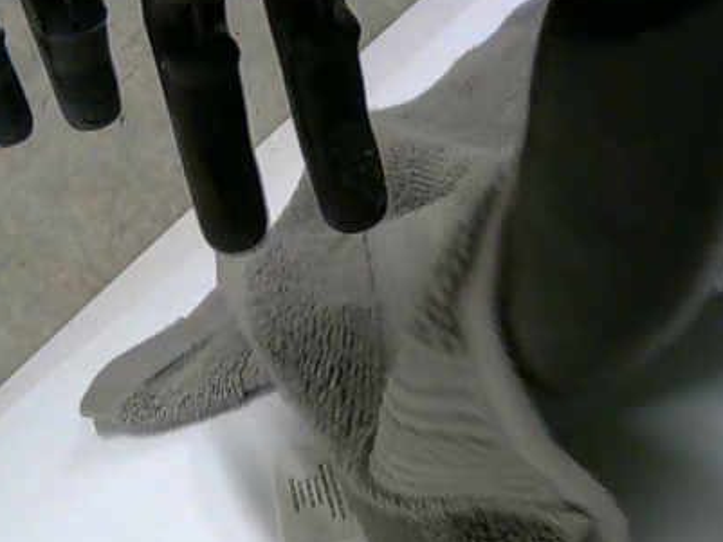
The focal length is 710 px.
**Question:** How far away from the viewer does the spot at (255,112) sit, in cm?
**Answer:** 67.2 cm

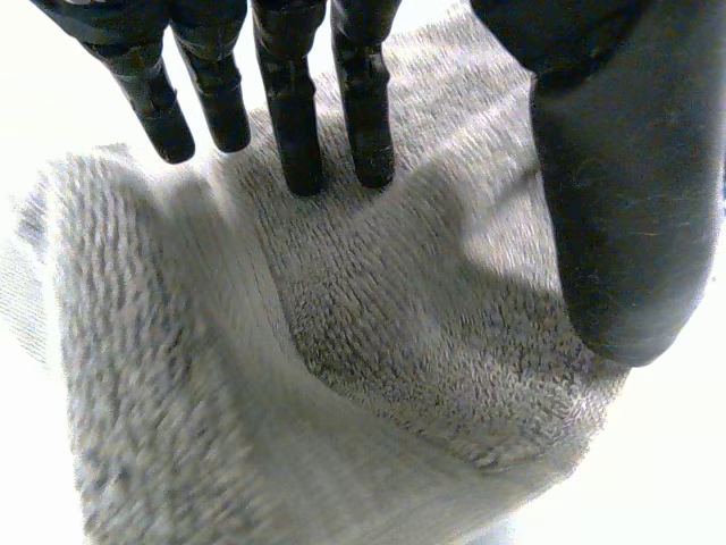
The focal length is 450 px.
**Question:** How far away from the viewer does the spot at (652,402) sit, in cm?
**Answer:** 19.8 cm

